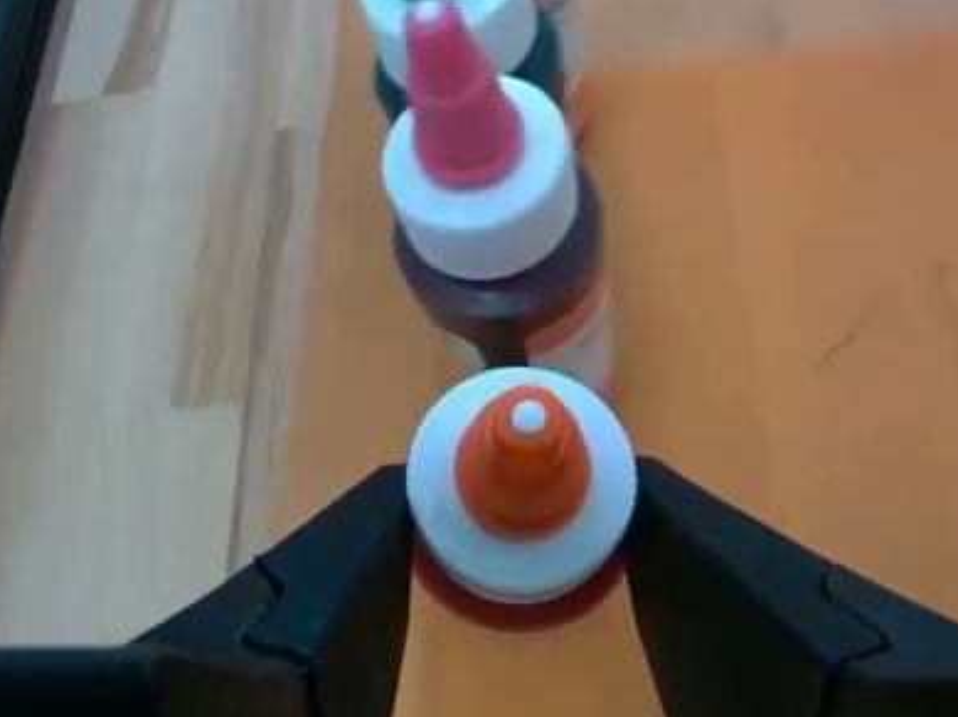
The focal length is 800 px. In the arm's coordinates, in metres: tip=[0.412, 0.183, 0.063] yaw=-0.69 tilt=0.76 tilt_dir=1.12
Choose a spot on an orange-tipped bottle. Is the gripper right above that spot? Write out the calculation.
Orange-tipped bottle: pixel (518, 486)
Where the gripper would land: (524, 504)
Gap right in the picture ≈ 0.002 m
Gap up in the picture ≈ -0.004 m
Picture right, in the arm's axes = (cos(yaw), sin(yaw)) = (cos(-0.69), sin(-0.69)) = (0.771, -0.637)
Picture up, in the arm's axes = (-sin(yaw), cos(yaw)) = (0.637, 0.771)
Move = gap right × picture right + gap up × picture up = 0.002 × (0.771, -0.637) + (-0.004) × (0.637, 0.771) = (-0.001, -0.004) m
Goal = tip + move = (0.412, 0.183) + (-0.001, -0.004) = (0.411, 0.179) m
Distance to move = √((-0.001)² + (-0.004)²) = 0.004 m
Lined up (within 0.02 m)? 0.004 < 0.02, so yes
